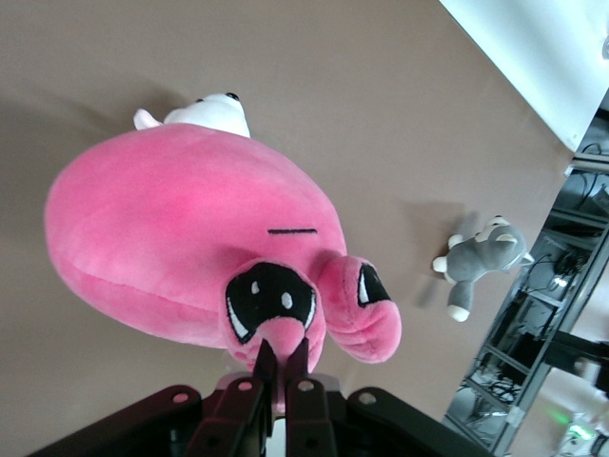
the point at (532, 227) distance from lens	1.113 m
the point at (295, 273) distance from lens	0.179 m
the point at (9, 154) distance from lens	0.448 m
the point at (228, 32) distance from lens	0.531 m
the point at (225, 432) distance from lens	0.088 m
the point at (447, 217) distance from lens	0.901 m
